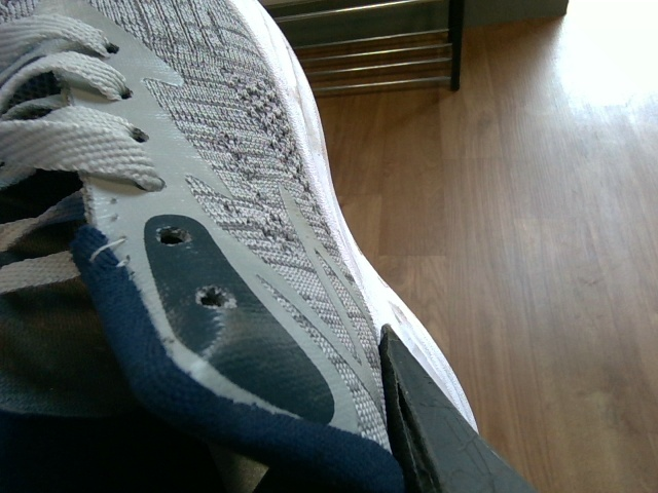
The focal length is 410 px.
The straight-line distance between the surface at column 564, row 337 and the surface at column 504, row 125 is 40.9cm.
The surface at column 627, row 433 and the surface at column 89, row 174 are 58.5cm apart.
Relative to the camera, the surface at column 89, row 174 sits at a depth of 6.6cm.
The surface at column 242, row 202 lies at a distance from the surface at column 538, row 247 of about 62.5cm.
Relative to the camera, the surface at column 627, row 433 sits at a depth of 45.8cm.
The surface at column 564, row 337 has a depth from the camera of 53.0cm.
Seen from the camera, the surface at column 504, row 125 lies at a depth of 75.0cm.
